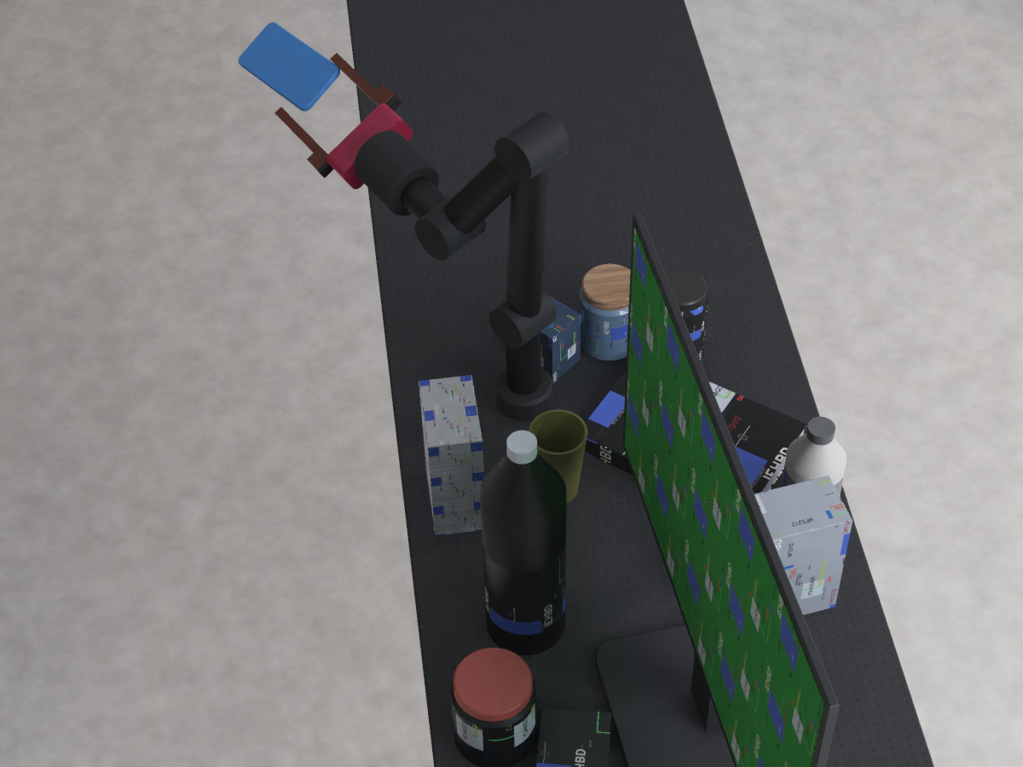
Where along the depth axis is the jar at (604, 311), counting from the camera, in meters?

2.17 m

Could you check which is nearer to the camera, the bottle at (524, 549) or the point at (779, 458)?

The bottle at (524, 549)

Taking the point at (253, 43) as the reference, how far behind it is the point at (328, 144) in depth, in meters?

1.72 m

How far is the point at (253, 43) from the bottle at (524, 549), in meters?

0.78 m

distance the point at (669, 675) and the jar at (604, 311)
Give it in meters.

0.48 m

